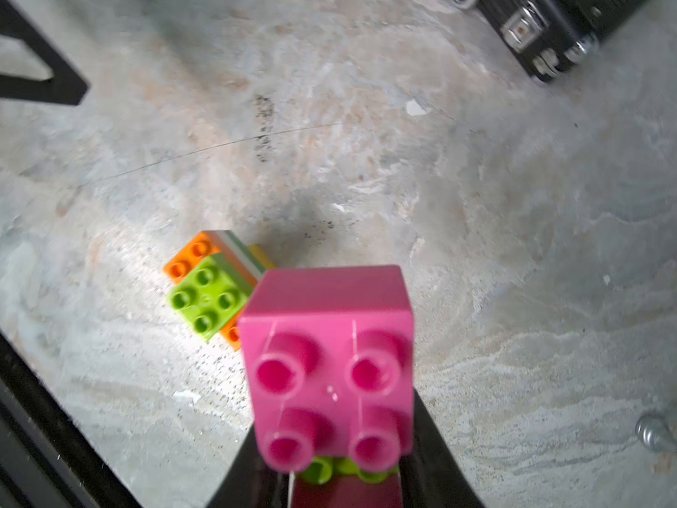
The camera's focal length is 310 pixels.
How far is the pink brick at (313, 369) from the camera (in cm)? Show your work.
Real size ≈ 3.1 cm
Edges: (246, 370), (413, 369)
Size in pixels = √((413 - 246)² + (370 - 369)²) = 167 px
Distance = focal length × real size / size in pixels = 310 × 3.1 / 167 = 5.8 cm
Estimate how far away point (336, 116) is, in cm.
29.2
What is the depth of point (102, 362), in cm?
26.8
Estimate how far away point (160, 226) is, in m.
0.274
